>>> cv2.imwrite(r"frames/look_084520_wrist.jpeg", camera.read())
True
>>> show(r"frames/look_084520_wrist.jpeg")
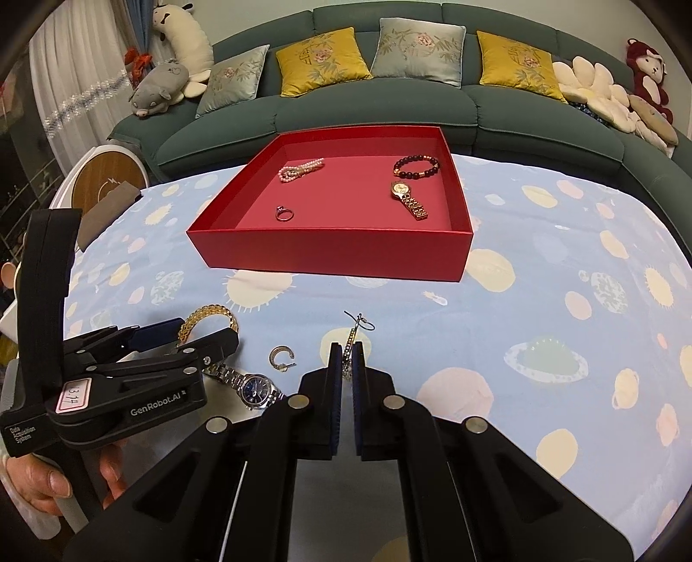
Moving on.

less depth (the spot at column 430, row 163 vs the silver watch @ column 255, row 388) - The silver watch @ column 255, row 388.
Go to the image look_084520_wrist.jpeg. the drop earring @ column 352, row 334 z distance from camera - 180 mm.
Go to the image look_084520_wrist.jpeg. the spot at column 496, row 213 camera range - 246 mm.
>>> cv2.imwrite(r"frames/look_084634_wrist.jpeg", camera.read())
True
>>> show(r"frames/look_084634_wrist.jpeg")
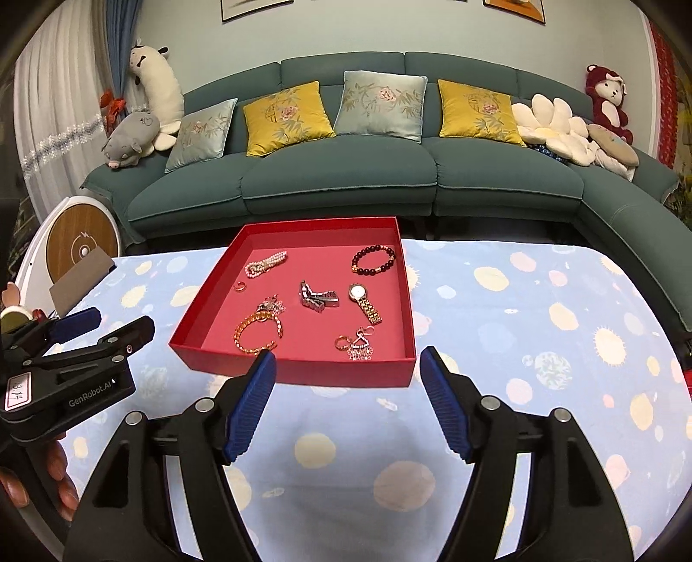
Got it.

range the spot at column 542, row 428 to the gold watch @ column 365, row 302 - 256 mm.
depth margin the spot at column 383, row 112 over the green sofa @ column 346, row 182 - 177 mm.
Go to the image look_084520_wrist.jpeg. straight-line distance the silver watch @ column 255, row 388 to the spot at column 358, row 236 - 125 mm.
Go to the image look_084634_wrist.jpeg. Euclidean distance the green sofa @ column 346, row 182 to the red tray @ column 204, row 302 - 681 mm.
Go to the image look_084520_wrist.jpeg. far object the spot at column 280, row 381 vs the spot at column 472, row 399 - The spot at column 280, row 381.
